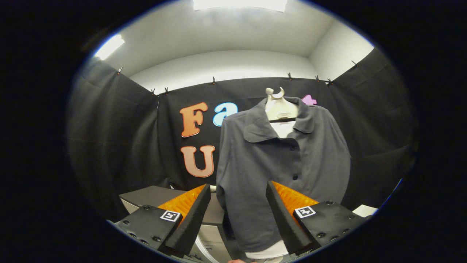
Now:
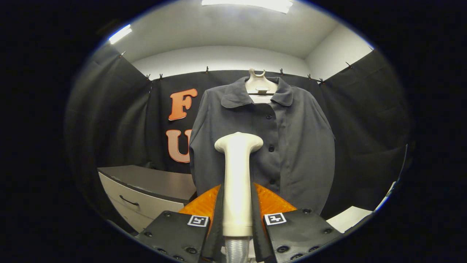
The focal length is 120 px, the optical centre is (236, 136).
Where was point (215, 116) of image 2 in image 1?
[239, 150]
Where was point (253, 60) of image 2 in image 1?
[259, 64]
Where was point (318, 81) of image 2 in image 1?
[326, 81]
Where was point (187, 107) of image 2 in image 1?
[199, 123]
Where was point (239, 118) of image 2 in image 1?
[263, 151]
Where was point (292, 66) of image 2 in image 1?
[298, 67]
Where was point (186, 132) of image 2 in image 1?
[202, 148]
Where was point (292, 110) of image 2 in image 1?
[313, 136]
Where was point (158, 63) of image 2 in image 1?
[161, 74]
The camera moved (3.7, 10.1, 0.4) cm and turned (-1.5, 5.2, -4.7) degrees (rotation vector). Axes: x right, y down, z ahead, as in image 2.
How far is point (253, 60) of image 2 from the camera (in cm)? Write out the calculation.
In image 1: (259, 64)
Lens distortion: too large to triangulate
Estimated depth ≈ 159.0 cm
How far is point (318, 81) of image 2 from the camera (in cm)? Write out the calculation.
In image 1: (326, 81)
Lens distortion: too large to triangulate
Estimated depth ≈ 115.1 cm
